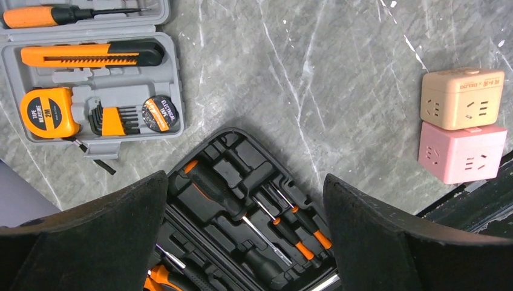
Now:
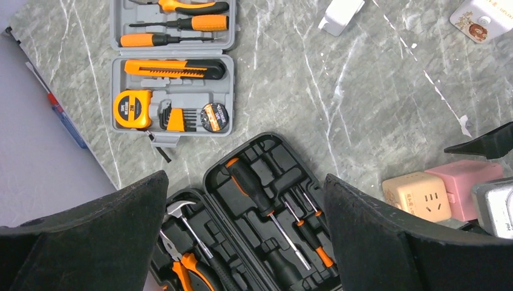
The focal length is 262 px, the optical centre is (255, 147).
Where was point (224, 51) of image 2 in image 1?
[158, 27]
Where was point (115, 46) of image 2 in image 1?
[0, 29]
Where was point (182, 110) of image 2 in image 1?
[118, 109]
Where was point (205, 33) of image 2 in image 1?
[129, 2]
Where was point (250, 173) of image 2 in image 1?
[214, 176]
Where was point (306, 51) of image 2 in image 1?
[265, 19]
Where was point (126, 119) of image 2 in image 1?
[43, 128]
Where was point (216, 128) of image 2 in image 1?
[165, 128]
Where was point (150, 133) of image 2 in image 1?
[81, 143]
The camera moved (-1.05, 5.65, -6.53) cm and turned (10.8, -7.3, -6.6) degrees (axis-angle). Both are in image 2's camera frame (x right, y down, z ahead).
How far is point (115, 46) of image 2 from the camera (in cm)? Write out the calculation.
Match in image 1: (0, 29)
Lens distortion: small
Corrected for the turn = (0, 29) rotated by (-10.8, 7.3, 6.6) degrees = (81, 71)
Shift in x = 81 - 115 = -34 px
Pixels from centre = 81 - 255 = -174 px
Depth = (focal length × move right - pixels from centre × move ahead) / shift = (262 × (-1.05) - (-174) × (-6.53)) / (-34) = (-275.1 - 1136.22) / (-34) = -1411.32 / (-34) = 41.5 cm
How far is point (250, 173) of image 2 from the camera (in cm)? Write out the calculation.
Match in image 1: (214, 176)
Lens distortion: small
Corrected for the turn = (214, 176) rotated by (-10.8, 7.3, 6.6) degrees = (241, 224)
Shift in y = 224 - 173 = 51 px
Pixels from centre = 224 - 147 = 77 px
Depth = (focal length × move down - pixels from centre × move ahead) / shift = (262 × 5.65 - 77 × (-6.53)) / 51 = (1480.3 - (-502.81)) / 51 = 1983.11 / 51 = 38.9 cm
